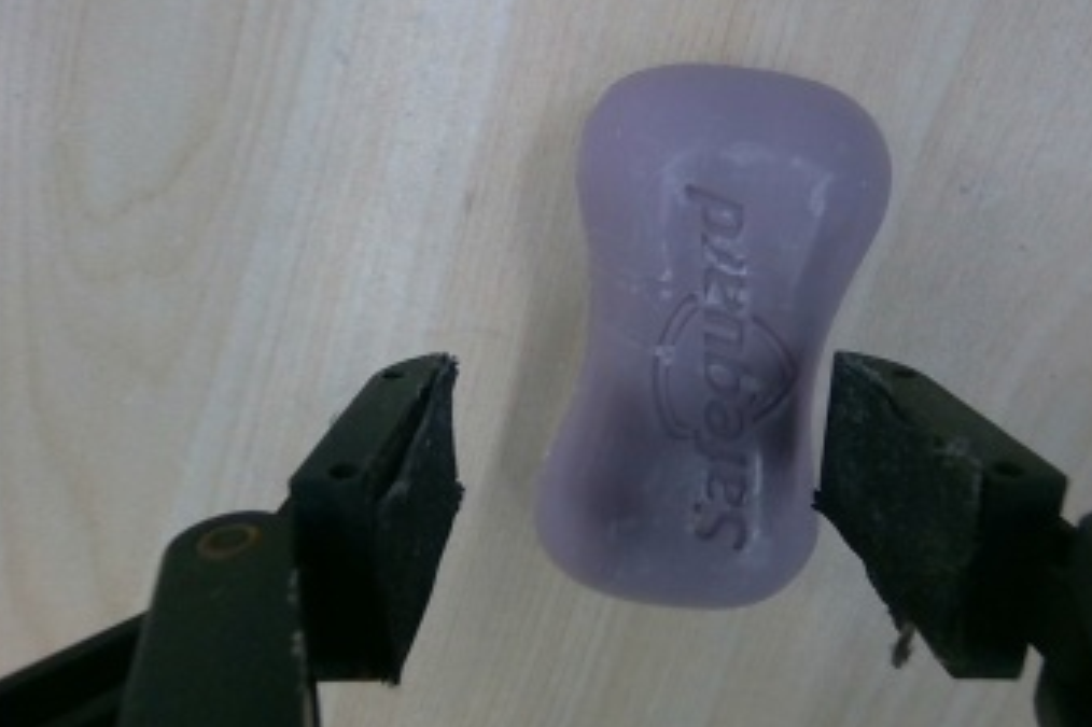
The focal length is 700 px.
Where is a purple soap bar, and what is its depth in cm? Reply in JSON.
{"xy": [735, 156], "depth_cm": 10.1}
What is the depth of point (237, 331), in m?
0.141
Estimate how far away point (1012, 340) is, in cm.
14.1
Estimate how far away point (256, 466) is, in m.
0.147
